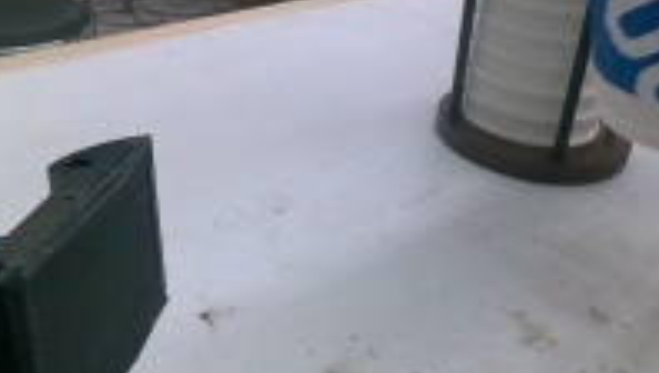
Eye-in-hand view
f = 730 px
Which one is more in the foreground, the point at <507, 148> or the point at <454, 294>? The point at <454, 294>.
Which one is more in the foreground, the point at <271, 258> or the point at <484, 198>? The point at <271, 258>.
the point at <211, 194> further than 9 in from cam Yes.
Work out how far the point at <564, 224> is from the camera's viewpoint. 12.8 in.
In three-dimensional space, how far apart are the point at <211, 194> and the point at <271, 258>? 2.1 in.
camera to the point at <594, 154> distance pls 14.5 in.
